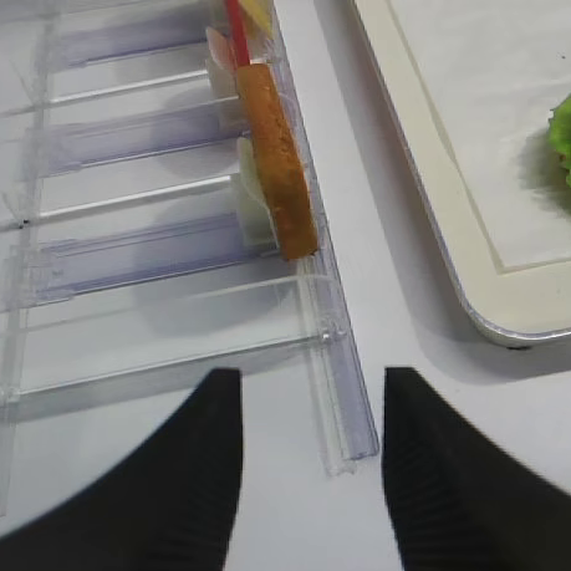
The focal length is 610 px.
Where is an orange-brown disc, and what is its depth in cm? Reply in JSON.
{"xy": [279, 163], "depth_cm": 26.3}
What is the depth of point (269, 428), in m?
0.291
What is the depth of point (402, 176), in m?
0.372
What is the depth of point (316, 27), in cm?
46.0
